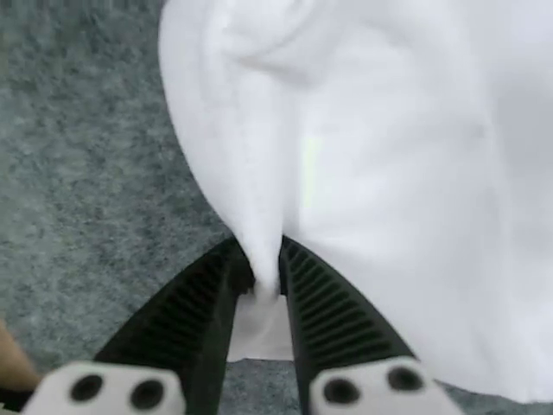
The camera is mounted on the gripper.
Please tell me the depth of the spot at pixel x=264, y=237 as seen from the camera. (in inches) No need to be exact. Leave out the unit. 4
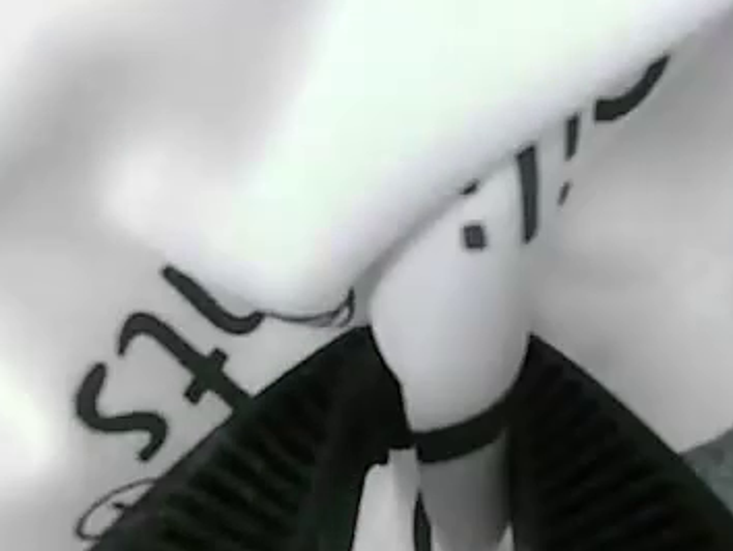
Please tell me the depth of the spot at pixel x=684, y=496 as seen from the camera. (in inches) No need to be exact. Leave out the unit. 4
